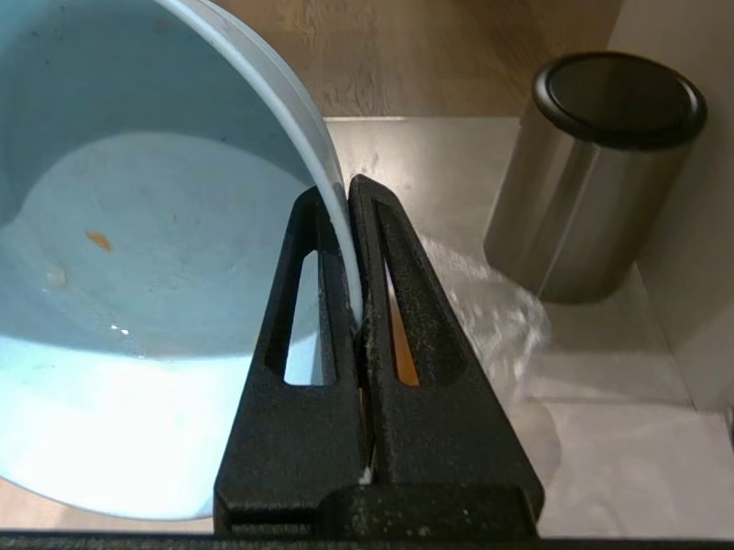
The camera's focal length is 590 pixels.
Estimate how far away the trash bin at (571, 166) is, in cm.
74.8
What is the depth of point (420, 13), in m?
1.534
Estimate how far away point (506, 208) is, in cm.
89.6
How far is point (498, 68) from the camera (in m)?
1.350
